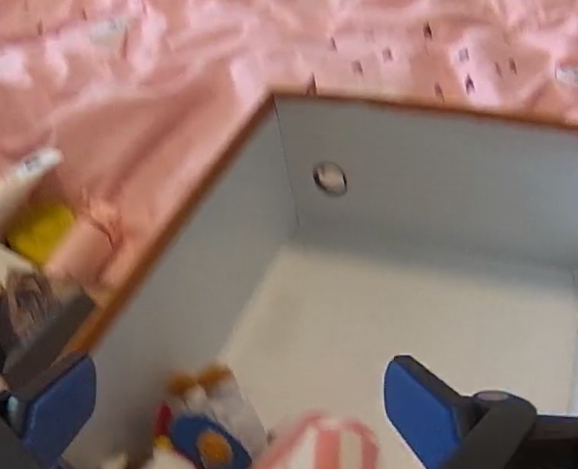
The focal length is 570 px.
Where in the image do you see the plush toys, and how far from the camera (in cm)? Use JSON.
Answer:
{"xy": [191, 447], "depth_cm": 25.8}

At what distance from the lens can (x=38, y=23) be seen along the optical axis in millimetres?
684

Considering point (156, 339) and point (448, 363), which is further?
point (448, 363)

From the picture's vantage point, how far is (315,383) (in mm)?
341

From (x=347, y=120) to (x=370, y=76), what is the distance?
16.0 cm

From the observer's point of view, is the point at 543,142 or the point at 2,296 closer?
the point at 543,142

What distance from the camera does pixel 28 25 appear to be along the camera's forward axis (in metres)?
0.678

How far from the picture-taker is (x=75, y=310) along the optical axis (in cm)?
32.2

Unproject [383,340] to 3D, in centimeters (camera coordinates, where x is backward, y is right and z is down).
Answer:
(-35.6, 6.0, 6.7)

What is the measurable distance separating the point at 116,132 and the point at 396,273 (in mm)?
252

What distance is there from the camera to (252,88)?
1.632 ft

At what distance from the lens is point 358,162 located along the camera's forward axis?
38.1 cm

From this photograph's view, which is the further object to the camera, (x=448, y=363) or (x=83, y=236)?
(x=83, y=236)

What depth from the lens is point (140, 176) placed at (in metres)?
0.462

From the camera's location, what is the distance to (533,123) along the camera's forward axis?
0.309m

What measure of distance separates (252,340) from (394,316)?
0.093 m

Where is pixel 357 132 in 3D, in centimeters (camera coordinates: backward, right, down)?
(-36.2, 4.4, -6.5)

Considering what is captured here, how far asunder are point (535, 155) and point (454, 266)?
10.3 cm
